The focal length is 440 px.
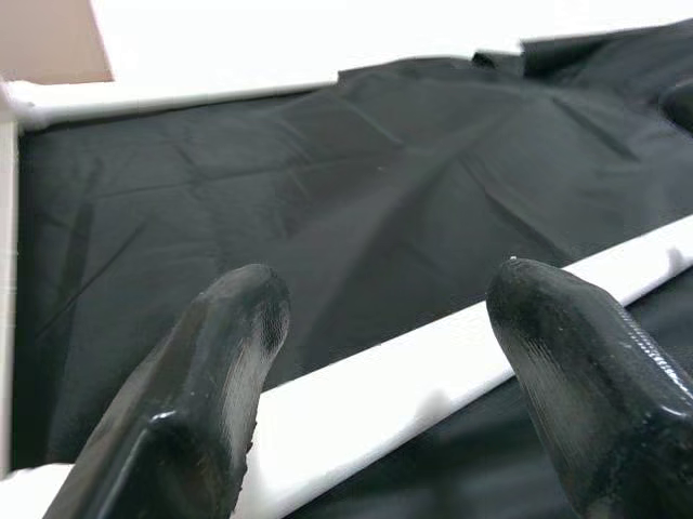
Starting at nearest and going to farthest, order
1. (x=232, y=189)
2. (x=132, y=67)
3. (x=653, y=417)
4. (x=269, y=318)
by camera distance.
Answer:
(x=653, y=417)
(x=269, y=318)
(x=232, y=189)
(x=132, y=67)

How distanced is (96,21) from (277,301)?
60.6 centimetres

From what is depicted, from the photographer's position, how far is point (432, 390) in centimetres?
17.6

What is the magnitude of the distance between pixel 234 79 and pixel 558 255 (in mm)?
336

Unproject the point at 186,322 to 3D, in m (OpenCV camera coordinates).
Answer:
(-0.026, 0.011, 0.071)

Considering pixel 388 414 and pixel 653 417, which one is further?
pixel 388 414

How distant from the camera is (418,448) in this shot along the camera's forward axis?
0.591ft

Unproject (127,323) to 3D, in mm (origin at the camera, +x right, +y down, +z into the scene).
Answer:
(-119, 36, 233)

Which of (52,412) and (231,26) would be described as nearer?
(52,412)

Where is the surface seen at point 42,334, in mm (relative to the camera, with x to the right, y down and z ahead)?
(-158, 40, 224)

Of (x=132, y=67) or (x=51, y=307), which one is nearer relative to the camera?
(x=51, y=307)

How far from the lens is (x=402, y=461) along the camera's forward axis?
175mm

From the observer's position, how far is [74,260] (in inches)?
10.42

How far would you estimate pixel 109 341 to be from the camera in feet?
0.736

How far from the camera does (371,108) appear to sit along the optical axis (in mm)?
455

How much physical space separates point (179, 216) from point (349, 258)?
0.123m

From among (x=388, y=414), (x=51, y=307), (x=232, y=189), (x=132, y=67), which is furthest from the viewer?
(x=132, y=67)

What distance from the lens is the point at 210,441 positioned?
5.9 centimetres

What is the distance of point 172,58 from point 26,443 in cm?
54.3

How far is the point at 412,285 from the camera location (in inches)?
10.73

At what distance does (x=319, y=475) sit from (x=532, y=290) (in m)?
0.103

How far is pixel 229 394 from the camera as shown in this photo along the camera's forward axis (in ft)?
0.212
